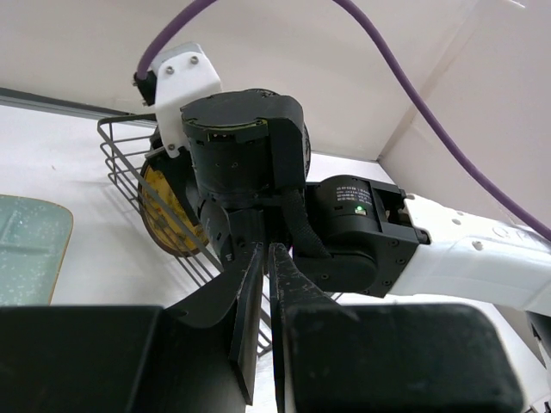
- Which of these is closer to the viewer: the spot at pixel (512, 215) or the spot at pixel (527, 270)?
= spot at pixel (527, 270)
- Can you tell how far the spot at pixel (144, 293) is from the camera? I need it in cm. Number only.
= 42.9
- I need to know which is nearer the camera, the spot at pixel (105, 101) or the spot at pixel (441, 52).
= spot at pixel (105, 101)
- How far is the spot at pixel (99, 109) from where the picture was taken? I need it in cm. Number only.
= 66.5
